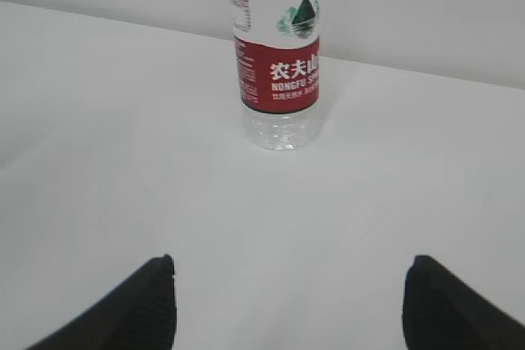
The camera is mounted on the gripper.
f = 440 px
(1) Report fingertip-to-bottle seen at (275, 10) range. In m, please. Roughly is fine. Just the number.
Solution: 0.21
